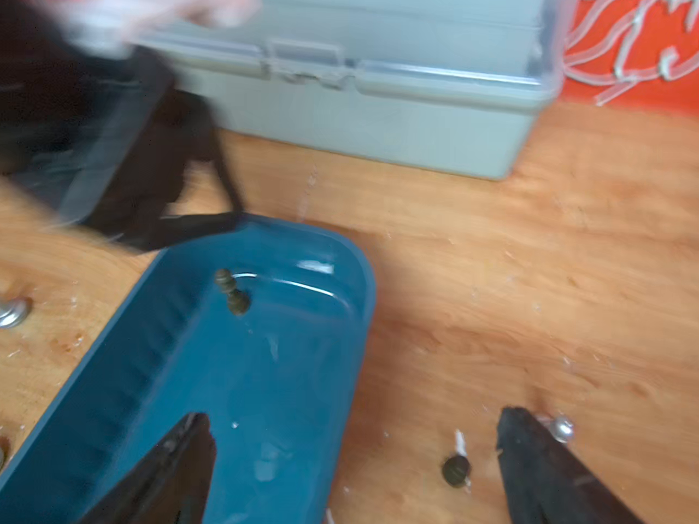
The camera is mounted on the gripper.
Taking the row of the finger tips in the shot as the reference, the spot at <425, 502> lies below it.
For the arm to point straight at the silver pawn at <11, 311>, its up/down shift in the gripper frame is 121 millimetres down.
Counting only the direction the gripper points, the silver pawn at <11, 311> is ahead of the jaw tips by 187 millimetres.
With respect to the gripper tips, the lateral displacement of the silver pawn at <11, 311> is 301 millimetres left.
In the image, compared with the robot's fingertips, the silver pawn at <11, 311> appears higher.
